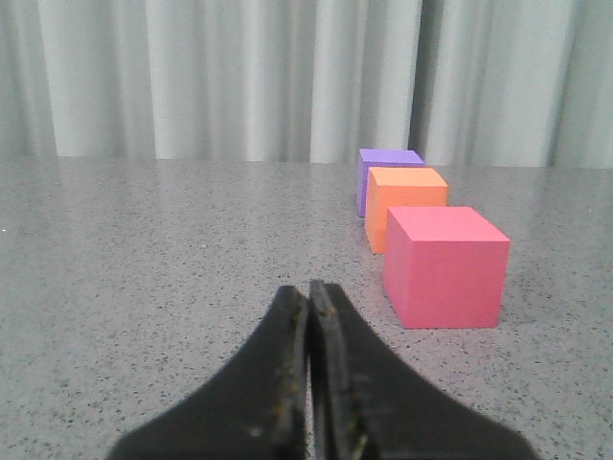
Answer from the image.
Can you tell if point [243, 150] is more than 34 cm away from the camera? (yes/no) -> Yes
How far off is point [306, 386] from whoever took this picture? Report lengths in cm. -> 9 cm
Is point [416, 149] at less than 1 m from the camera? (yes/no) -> Yes
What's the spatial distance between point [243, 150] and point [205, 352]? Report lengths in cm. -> 50 cm
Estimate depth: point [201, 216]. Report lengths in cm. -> 48 cm
